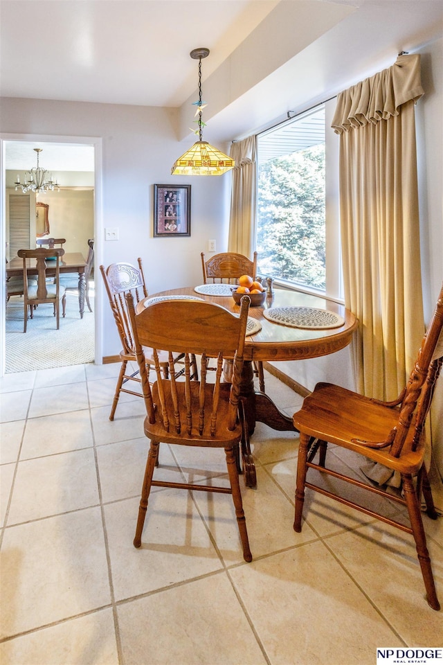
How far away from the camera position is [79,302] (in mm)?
5695

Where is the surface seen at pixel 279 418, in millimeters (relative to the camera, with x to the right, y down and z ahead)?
(341, 505, 2320)

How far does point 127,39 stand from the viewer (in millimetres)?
2285

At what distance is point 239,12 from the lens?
204 centimetres

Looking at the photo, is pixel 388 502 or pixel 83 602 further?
pixel 388 502

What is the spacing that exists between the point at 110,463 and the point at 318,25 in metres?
2.33

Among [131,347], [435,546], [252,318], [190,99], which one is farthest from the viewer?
[190,99]

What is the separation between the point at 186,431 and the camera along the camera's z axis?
152 cm

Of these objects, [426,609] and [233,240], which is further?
[233,240]

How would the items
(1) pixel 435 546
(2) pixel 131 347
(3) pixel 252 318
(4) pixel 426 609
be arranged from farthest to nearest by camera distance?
(2) pixel 131 347, (3) pixel 252 318, (1) pixel 435 546, (4) pixel 426 609

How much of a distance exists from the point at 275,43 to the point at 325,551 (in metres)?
2.40

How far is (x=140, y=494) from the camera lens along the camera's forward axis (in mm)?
1897

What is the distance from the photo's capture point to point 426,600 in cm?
133

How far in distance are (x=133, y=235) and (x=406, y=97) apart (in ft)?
8.40

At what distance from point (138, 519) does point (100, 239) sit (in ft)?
8.80

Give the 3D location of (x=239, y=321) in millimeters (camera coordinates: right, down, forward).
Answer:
(62, -38, 1321)

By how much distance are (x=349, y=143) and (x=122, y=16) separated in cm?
137

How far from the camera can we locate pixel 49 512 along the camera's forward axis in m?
1.76

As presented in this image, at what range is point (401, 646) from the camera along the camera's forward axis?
1.19m

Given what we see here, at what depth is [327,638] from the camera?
3.99 ft

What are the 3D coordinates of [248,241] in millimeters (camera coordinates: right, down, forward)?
(247, -823, 3551)

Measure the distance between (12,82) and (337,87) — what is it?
7.69 ft

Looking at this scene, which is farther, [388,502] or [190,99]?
[190,99]
